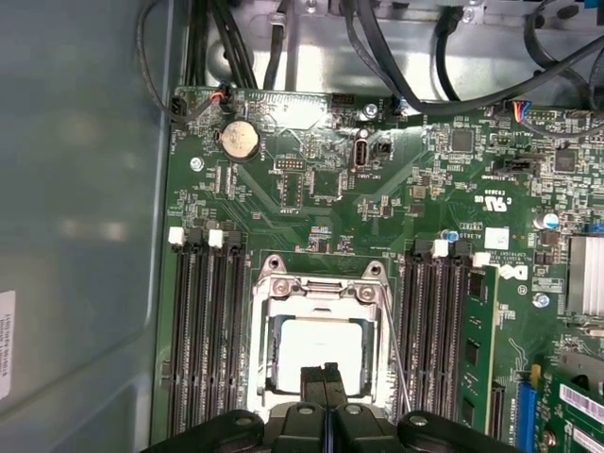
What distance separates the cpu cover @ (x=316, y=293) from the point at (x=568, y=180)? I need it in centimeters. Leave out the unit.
15.4

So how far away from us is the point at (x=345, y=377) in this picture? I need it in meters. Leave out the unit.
0.196

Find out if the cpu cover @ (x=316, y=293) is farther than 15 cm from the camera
Yep

